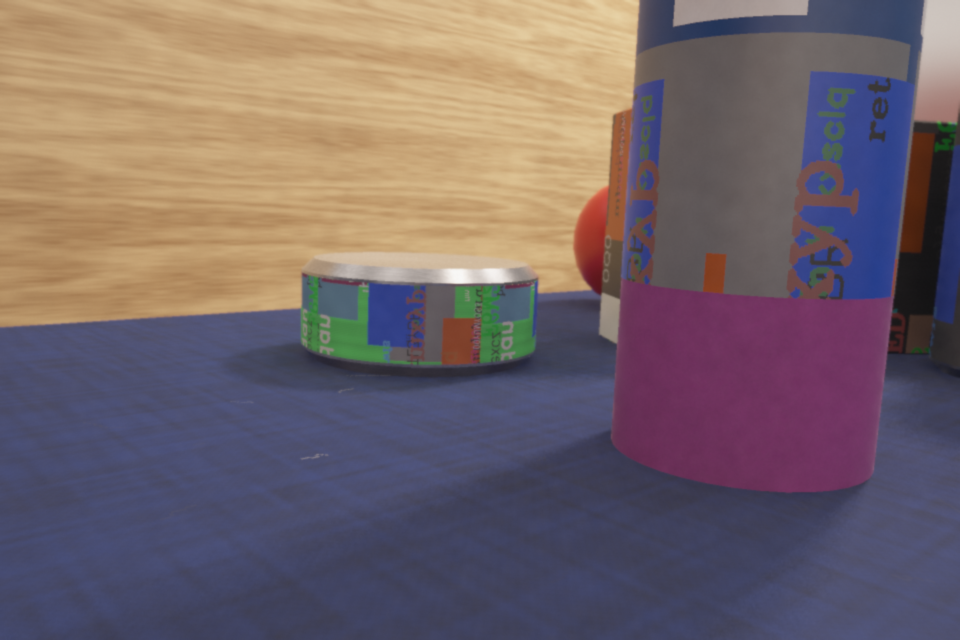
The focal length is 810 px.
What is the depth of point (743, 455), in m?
0.166
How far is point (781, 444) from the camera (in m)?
0.165
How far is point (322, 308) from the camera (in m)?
0.266
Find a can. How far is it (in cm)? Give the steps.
Location: (418, 313)
Edges: (301, 311), (536, 318)
Apparent span = sqrt((536 - 301)**2 + (318 - 311)**2) = 235 px
Actual span ~ 8.0 cm
Distance from the camera = focal length * actual span / apparent span = 810 * 8.0 / 235 = 27.6 cm
